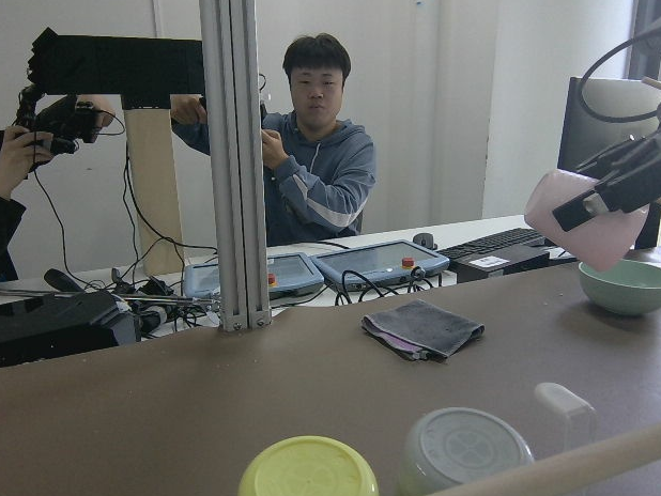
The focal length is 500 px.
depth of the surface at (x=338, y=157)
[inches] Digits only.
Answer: 58.5
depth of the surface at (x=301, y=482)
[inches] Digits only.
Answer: 8.2
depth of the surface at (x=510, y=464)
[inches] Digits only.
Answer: 8.5
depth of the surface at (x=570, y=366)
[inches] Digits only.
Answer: 23.6
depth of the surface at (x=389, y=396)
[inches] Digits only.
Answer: 21.3
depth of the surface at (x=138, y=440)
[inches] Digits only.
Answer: 18.6
